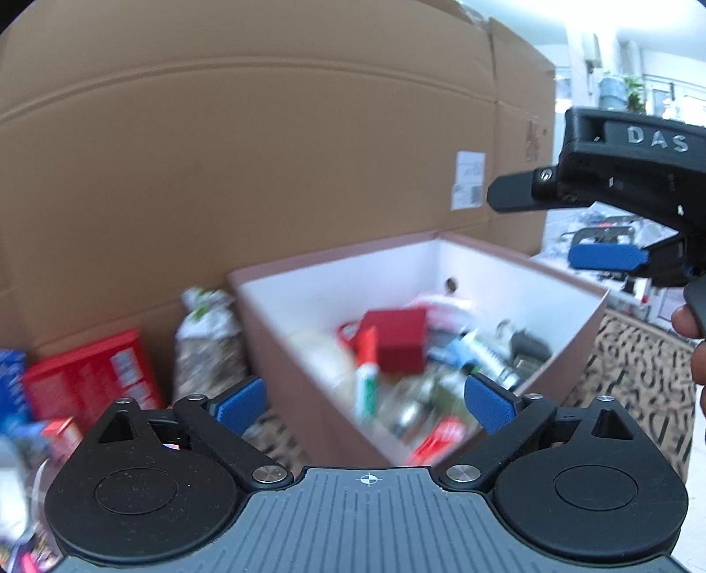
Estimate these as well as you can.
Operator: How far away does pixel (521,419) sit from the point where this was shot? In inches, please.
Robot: 3.2 inches
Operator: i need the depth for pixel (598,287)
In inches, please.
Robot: 11.4 inches
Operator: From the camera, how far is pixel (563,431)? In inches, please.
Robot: 3.1 inches
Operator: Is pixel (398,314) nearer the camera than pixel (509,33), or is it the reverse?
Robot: pixel (398,314)
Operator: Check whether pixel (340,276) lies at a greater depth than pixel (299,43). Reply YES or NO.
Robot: YES
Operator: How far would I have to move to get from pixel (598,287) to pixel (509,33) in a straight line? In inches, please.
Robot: 20.2 inches
